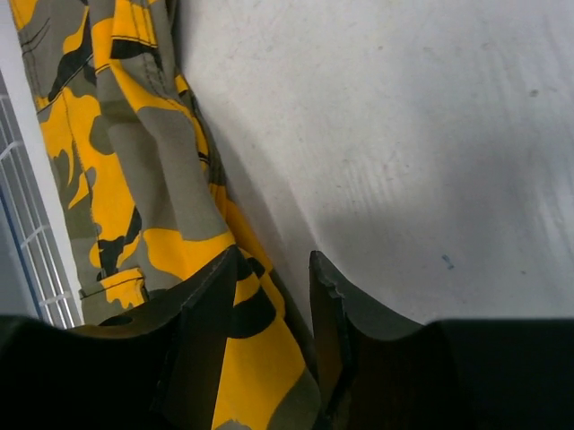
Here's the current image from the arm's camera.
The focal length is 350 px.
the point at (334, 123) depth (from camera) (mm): 168
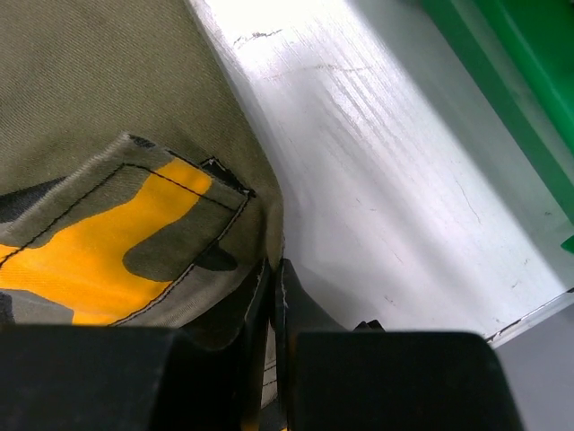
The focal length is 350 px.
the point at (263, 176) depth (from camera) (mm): 129
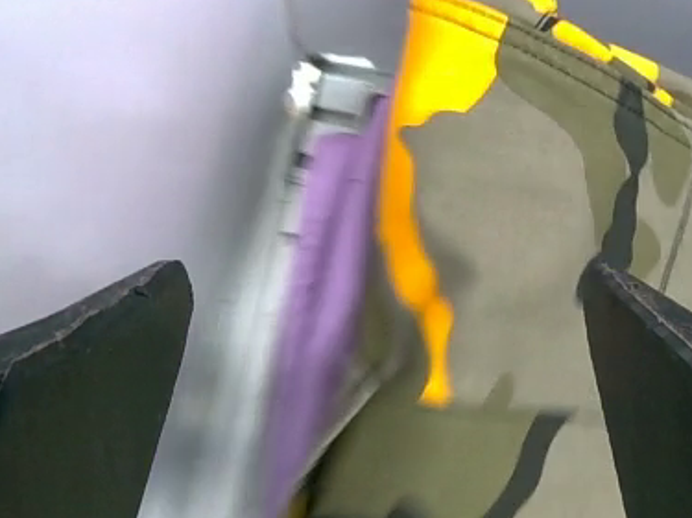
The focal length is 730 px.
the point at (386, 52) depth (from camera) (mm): 375
